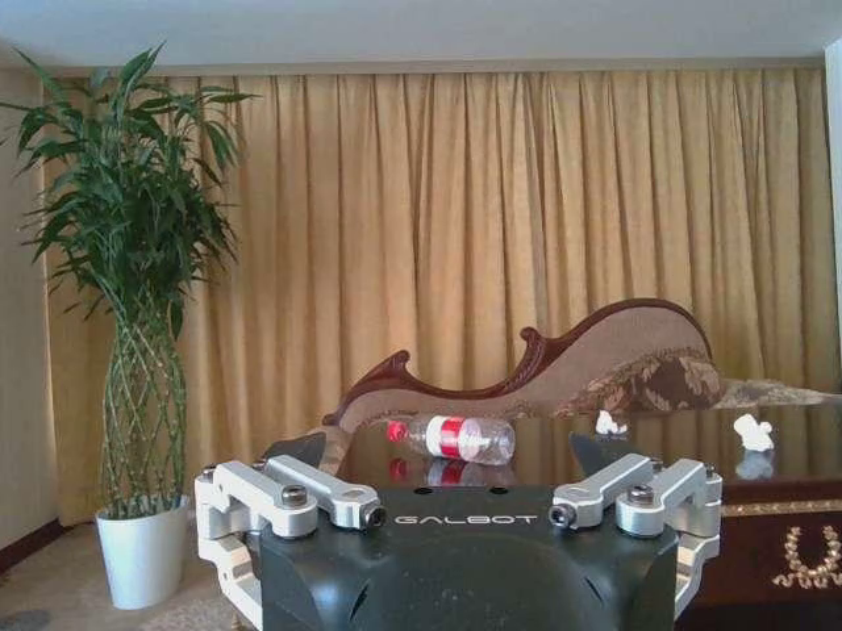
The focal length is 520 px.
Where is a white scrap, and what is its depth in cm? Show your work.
Position in the image: (755, 433)
Endpoints: (751, 416), (754, 450)
Size in pixels = √((754 - 751)² + (450 - 416)²) = 34 px
Real size ≈ 4.9 cm
Distance from the camera = focal length · real size / size in pixels = 520 · 4.9 / 34 = 74.9 cm
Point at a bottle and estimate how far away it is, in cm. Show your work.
Position in the image: (483, 441)
Endpoints: (448, 458), (453, 417)
Size in pixels = √((453 - 448)² + (458 - 417)²) = 41 px
Real size ≈ 6.0 cm
Distance from the camera = focal length · real size / size in pixels = 520 · 6.0 / 41 = 76.1 cm
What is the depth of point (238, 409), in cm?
266.8
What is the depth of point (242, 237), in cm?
271.3
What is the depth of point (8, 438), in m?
2.36
